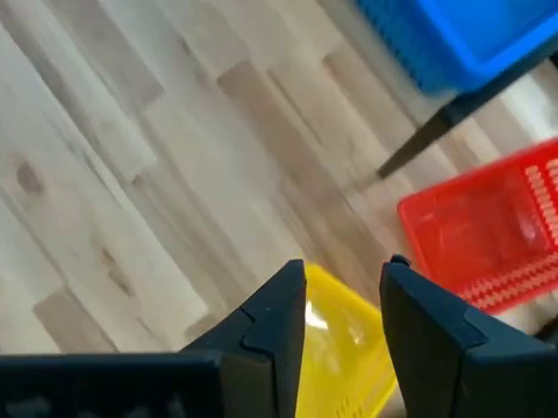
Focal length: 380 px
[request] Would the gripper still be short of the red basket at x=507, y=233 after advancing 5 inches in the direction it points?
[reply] Yes.
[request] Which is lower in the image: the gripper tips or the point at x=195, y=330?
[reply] In the image, the point at x=195, y=330 appears lower than the gripper tips.
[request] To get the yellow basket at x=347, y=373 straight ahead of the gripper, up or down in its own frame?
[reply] Move the gripper down.
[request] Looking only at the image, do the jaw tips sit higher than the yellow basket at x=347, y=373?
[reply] Yes.
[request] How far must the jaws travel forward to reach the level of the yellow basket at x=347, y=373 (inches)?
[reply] It's 7.0 inches.
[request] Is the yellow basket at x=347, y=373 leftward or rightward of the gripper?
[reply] Hmm, right.
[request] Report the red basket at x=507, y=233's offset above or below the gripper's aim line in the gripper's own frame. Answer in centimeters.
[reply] Shift 9.2 centimeters down.
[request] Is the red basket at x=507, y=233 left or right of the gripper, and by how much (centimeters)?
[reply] About 18.1 centimeters right.
